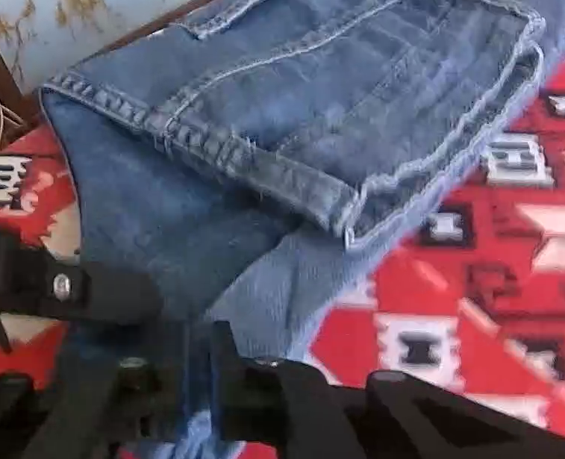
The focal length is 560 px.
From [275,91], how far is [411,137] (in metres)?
0.062

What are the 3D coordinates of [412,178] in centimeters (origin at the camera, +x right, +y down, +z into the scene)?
(4.8, -1.8, 19.8)

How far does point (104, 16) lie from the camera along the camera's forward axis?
1155 mm

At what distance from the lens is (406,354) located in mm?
190

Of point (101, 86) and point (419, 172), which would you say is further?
point (101, 86)

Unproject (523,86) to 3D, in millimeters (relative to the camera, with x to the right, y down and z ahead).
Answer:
(114, -64, 234)

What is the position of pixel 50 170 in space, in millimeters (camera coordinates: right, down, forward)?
(-119, -30, 266)

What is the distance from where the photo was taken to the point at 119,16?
1.184 metres

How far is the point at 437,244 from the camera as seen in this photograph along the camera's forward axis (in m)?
0.217

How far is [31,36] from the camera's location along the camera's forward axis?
1.067 metres

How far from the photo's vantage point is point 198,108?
0.224 metres

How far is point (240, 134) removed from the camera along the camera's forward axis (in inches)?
8.34

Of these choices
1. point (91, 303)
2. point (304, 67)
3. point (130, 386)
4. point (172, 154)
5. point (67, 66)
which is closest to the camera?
point (130, 386)

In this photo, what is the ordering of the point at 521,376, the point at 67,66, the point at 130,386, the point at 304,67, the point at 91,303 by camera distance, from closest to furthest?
the point at 130,386 < the point at 91,303 < the point at 521,376 < the point at 304,67 < the point at 67,66

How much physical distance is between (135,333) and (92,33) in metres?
1.174

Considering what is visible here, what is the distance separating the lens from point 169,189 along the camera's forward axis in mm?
221

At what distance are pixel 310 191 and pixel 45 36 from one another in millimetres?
1129

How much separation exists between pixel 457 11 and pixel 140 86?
16.2 cm

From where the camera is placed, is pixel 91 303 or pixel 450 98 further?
pixel 450 98

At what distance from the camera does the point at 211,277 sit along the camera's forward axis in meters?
0.188

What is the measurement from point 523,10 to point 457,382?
178 mm

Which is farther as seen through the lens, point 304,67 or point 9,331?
point 304,67

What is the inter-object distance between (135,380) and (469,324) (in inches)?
5.39
